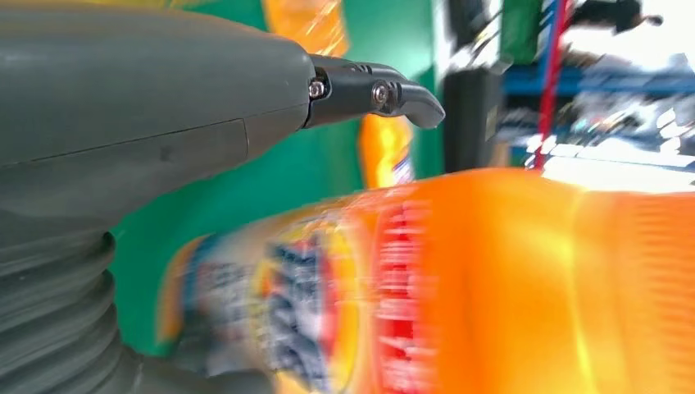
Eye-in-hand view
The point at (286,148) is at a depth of 43 centimeters.
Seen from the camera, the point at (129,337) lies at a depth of 30 centimeters.
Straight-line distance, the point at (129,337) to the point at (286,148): 25 centimeters.
